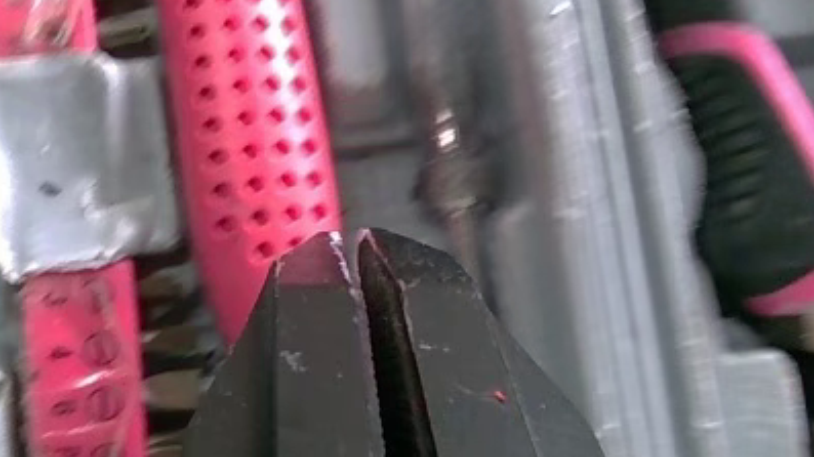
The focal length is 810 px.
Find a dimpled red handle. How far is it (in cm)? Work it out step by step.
Position in the image: (242, 72)
Edges: (164, 35), (301, 12)
Size in the image = √((301 - 164)² + (35 - 12)²) = 139 px
Real size ≈ 2.1 cm
Distance from the camera = focal length × real size / size in the image = 810 × 2.1 / 139 = 12.2 cm
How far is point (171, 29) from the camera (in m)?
0.120
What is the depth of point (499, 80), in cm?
12.2
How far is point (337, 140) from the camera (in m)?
0.127
